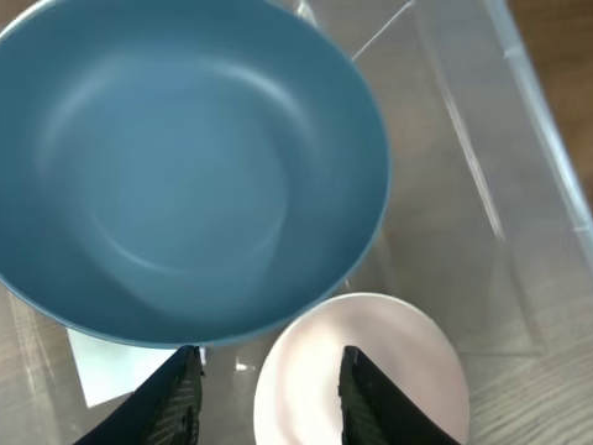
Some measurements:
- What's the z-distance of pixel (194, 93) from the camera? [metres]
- About 0.247 metres
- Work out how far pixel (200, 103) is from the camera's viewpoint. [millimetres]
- About 249 millimetres
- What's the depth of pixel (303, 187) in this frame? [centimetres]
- About 25.0 centimetres
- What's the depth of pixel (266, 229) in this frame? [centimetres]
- About 25.0 centimetres
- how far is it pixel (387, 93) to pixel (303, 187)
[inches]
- About 5.0 inches
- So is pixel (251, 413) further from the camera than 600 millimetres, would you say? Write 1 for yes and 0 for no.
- 0
